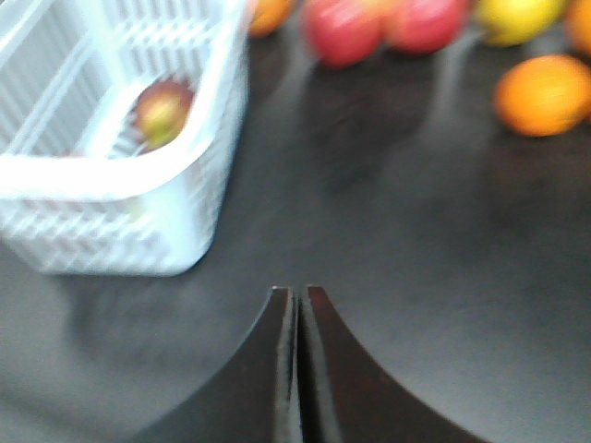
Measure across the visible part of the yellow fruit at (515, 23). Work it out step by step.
Real size ~ 7.5 cm
Edges: (478, 23), (552, 23)
Apparent size = 552 - 478 = 74 px
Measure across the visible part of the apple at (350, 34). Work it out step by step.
Real size ~ 8.0 cm
Edges: (304, 34), (381, 34)
Apparent size = 381 - 304 = 77 px
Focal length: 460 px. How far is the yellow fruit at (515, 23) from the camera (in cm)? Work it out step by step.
Depth = focal length * real size / apparent size = 460 * 7.5 / 74 = 46.6 cm
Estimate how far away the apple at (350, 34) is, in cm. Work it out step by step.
Depth = focal length * real size / apparent size = 460 * 8.0 / 77 = 47.8 cm
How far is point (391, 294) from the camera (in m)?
0.37
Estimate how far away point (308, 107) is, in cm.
52.2
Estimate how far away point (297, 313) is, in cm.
10.6
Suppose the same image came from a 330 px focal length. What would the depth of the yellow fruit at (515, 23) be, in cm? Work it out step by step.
Depth = focal length * real size / apparent size = 330 * 7.5 / 74 = 33.4 cm
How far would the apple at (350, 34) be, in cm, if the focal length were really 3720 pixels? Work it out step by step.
Depth = focal length * real size / apparent size = 3720 * 8.0 / 77 = 386.5 cm
